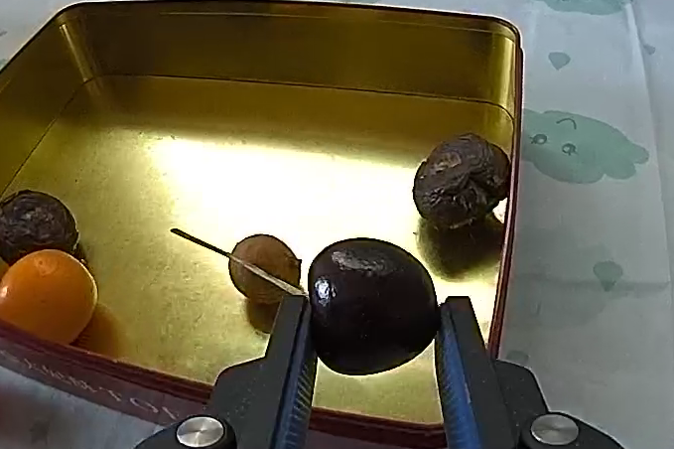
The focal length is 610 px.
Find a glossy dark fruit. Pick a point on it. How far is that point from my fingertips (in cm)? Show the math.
Where the fingertips would meet: at (380, 327), depth: about 12.9 cm
Glossy dark fruit: at (374, 298), depth: about 11.1 cm
Ahead = object depth - fingertip depth = 11.1 - 12.9 = -1.8 cm
Right of the fingertips: about -0.1 cm
Down from the fingertips: about -1.1 cm
Straight-line distance = sqrt(ahead^2 + right^2 + down^2) = sqrt((-1.8)^2 + (-0.1)^2 + (-1.1)^2) = 2.1 cm
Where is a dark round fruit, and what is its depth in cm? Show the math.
Location: (463, 177)
Edges: (424, 219), (496, 146)
Size in pixels = sqrt((496 - 424)^2 + (219 - 146)^2) = 103 px
True size: about 3.7 cm
Depth = focal length * true size / size in pixels = 610 * 3.7 / 103 = 21.9 cm
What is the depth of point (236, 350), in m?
0.205
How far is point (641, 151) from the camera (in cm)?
25.9
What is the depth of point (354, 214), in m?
0.246
